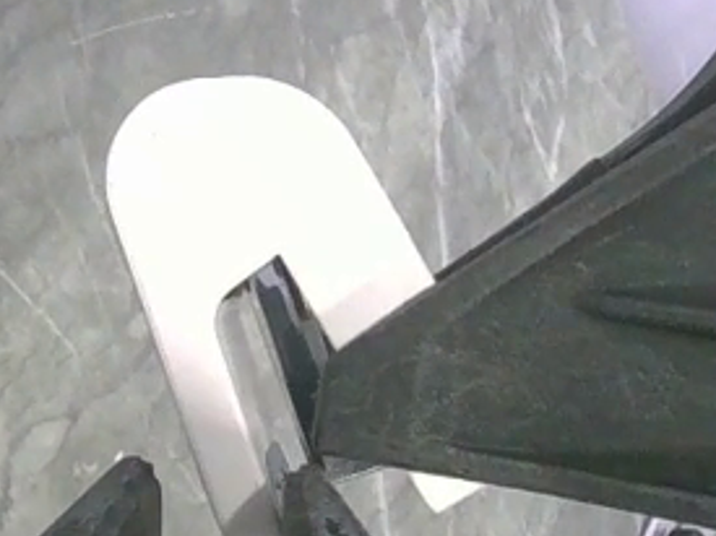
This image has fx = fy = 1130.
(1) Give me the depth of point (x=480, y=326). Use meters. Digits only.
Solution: 0.137
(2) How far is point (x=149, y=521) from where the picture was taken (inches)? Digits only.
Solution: 5.2
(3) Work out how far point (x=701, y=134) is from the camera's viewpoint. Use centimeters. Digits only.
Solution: 13.5
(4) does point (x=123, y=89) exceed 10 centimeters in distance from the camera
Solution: Yep
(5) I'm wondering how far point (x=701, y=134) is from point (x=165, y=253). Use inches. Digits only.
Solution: 2.6
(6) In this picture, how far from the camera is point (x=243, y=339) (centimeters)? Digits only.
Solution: 14.3
